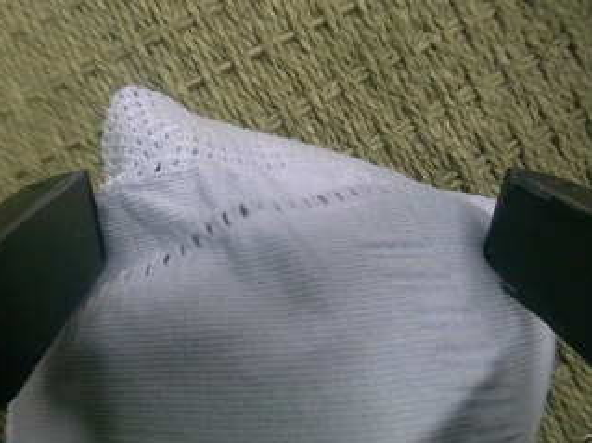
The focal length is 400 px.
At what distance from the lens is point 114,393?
8.0 cm

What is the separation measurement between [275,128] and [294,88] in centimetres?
1.6

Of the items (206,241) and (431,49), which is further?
(431,49)

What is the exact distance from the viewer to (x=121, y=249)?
9.0 centimetres

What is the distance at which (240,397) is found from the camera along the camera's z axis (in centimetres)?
7.6

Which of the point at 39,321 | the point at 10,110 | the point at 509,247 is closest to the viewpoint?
the point at 39,321

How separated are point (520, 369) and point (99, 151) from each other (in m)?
0.140

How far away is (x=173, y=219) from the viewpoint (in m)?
0.090

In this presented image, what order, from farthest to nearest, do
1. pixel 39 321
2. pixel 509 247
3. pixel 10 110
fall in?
1. pixel 10 110
2. pixel 509 247
3. pixel 39 321

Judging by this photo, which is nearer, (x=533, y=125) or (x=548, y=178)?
(x=548, y=178)

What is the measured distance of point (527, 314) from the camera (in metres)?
0.094

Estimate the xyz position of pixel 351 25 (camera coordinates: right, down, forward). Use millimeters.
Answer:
(19, -70, 145)

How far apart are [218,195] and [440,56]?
105 millimetres

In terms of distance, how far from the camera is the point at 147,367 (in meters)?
0.079

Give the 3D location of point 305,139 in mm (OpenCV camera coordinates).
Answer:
(3, -29, 144)

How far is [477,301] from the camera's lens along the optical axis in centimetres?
9.1

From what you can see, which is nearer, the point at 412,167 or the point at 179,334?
the point at 179,334

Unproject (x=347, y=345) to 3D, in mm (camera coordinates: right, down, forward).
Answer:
(10, 24, 79)

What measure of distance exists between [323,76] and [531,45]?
0.077 metres

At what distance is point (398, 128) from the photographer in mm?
148

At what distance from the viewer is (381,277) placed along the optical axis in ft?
0.279

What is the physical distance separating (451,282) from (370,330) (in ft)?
0.074

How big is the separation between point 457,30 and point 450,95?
23 mm
